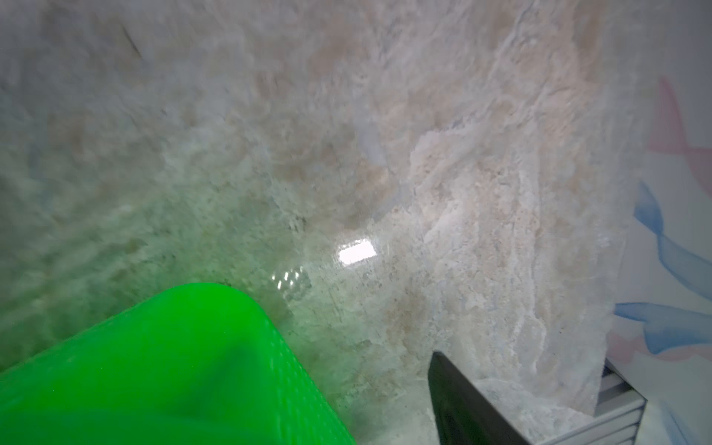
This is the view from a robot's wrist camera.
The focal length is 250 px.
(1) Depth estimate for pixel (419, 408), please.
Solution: 8.0 inches
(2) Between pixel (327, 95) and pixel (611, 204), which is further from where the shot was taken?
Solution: Pixel (611, 204)
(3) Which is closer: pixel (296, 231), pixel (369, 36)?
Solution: Pixel (369, 36)
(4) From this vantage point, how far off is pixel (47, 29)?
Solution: 3.6 inches
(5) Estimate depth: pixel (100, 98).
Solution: 3.9 inches
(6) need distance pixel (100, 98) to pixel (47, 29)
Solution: 1.0 inches
